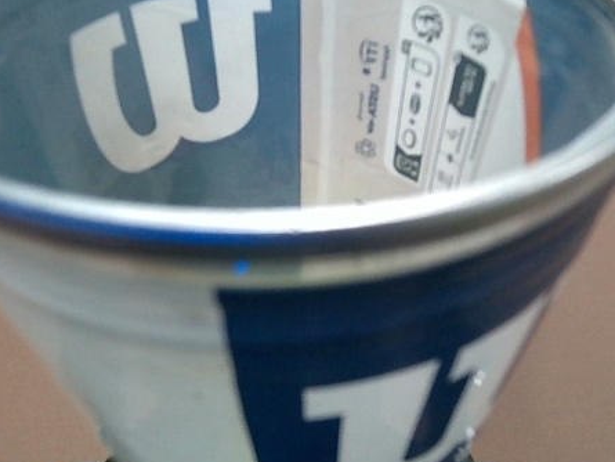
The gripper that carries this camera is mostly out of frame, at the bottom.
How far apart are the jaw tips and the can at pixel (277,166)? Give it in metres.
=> around 0.088 m
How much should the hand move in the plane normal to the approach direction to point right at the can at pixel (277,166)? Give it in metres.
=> 0.007 m to the left, 0.086 m up
